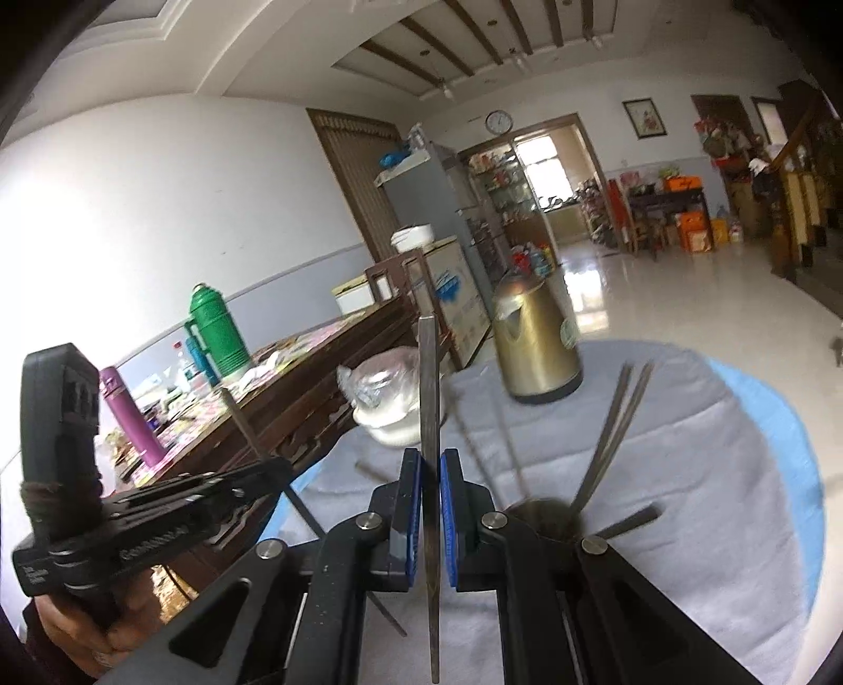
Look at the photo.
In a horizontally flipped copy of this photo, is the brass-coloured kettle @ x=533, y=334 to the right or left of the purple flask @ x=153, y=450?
left
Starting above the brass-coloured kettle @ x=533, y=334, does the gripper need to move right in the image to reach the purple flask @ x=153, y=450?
no
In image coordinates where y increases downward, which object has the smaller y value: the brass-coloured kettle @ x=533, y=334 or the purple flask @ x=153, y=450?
the brass-coloured kettle
